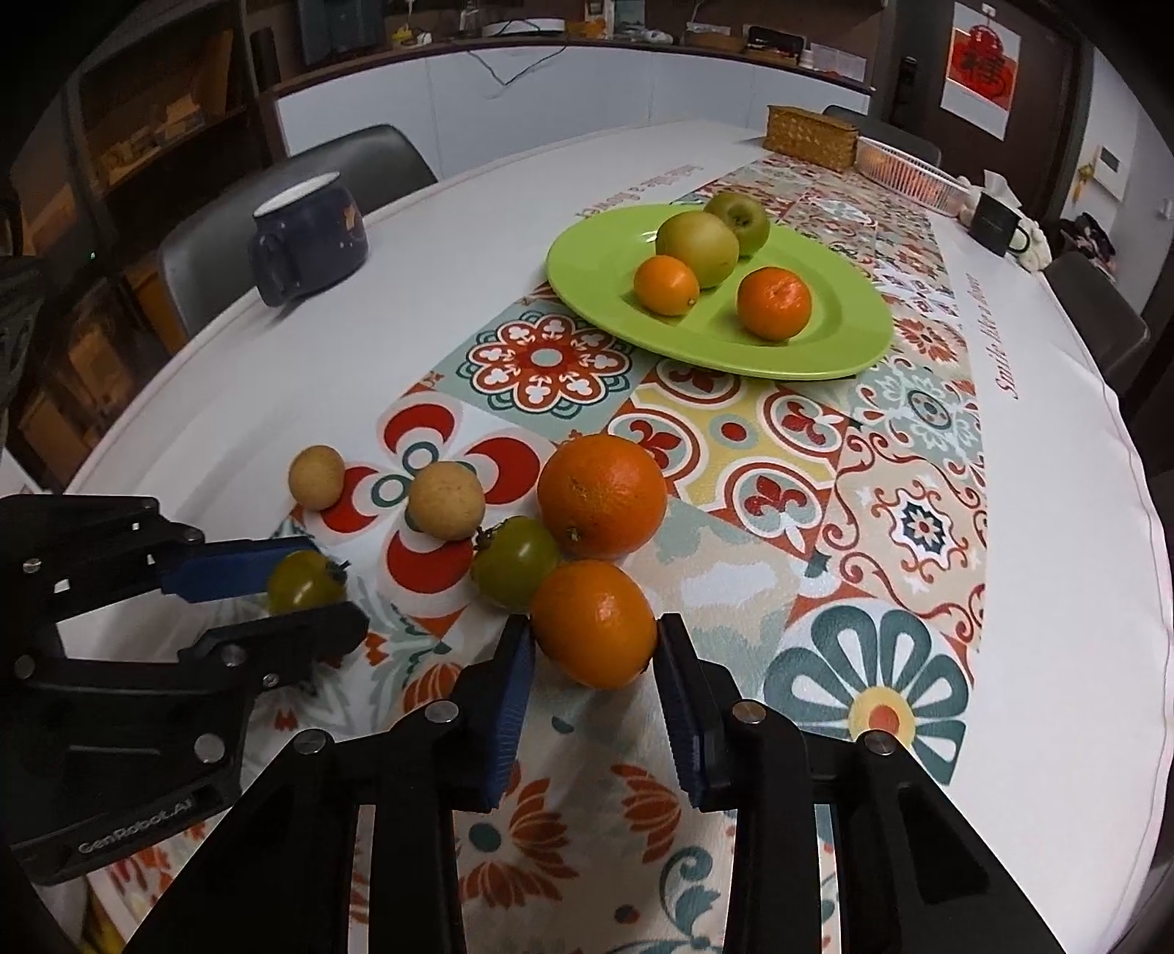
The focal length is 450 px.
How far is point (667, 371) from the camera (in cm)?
21.3
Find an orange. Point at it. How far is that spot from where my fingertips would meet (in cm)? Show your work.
Where the fingertips would meet: at (598, 630), depth ≈ 12.9 cm
Orange: at (593, 621), depth ≈ 10.2 cm
Ahead = object depth − fingertip depth = 10.2 − 12.9 = -2.7 cm
Right of the fingertips ≈ -0.1 cm
Down from the fingertips ≈ -1.0 cm
Total distance = √(ahead² + right² + down²) = √((-2.7)² + (-0.1)² + (-1.0)²) = 2.9 cm
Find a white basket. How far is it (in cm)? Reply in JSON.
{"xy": [870, 164], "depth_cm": 54.2}
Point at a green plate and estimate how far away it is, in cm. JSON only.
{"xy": [593, 263], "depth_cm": 25.4}
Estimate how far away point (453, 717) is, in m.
0.075
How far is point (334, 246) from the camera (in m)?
0.260
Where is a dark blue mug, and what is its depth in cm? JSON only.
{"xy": [307, 243], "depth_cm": 24.3}
